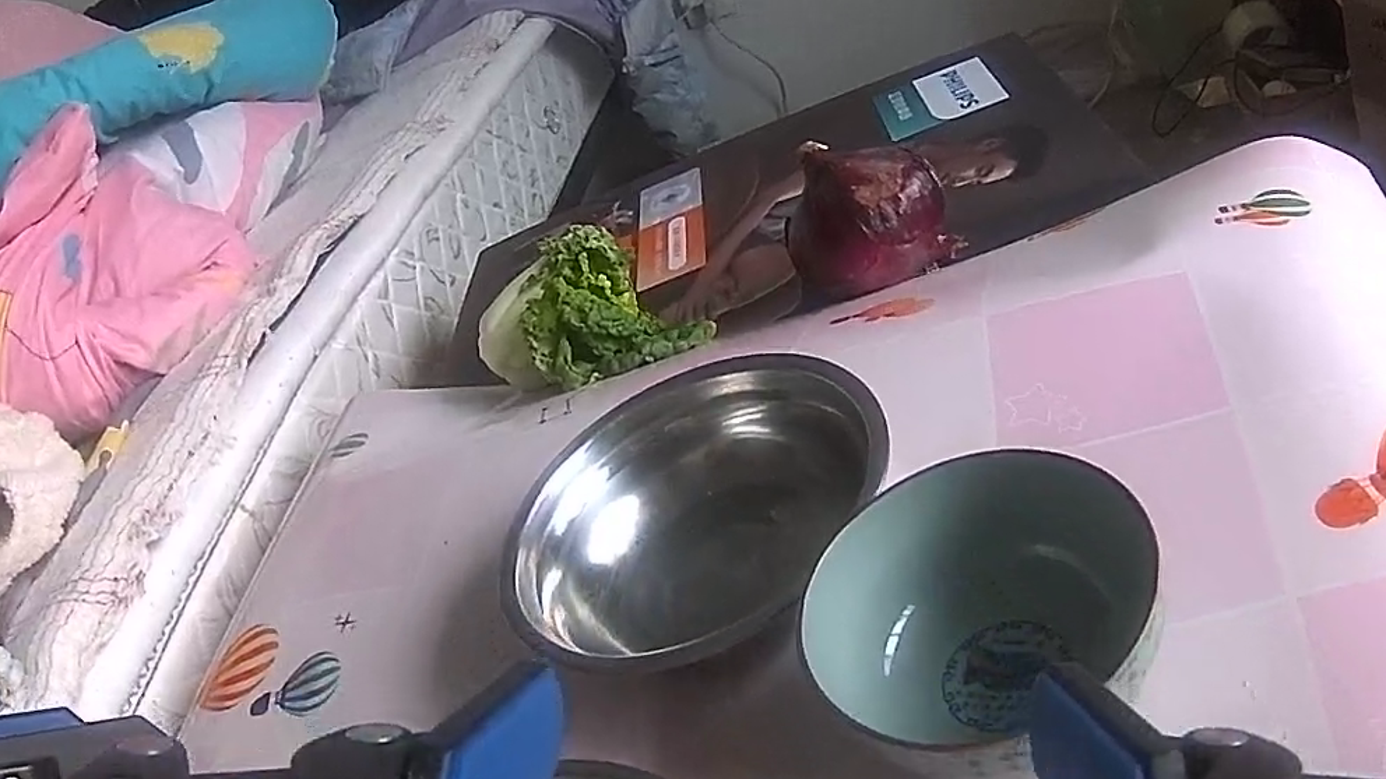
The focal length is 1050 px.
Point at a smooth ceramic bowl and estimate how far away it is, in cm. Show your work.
Pixel: (989, 566)
Edges: (832, 706), (1141, 510)
Apparent span = sqrt((1141 - 832)^2 + (706 - 510)^2) = 366 px
True span ≈ 11.3 cm
Distance from the camera = focal length * true span / apparent span = 1050 * 11.3 / 366 = 32.4 cm
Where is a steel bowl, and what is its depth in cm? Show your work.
Pixel: (688, 515)
Edges: (523, 637), (867, 391)
Apparent span = sqrt((867 - 523)^2 + (637 - 391)^2) = 423 px
True span ≈ 16.9 cm
Distance from the camera = focal length * true span / apparent span = 1050 * 16.9 / 423 = 42.0 cm
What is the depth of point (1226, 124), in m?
1.429
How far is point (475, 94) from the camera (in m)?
1.210
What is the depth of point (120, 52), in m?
0.954
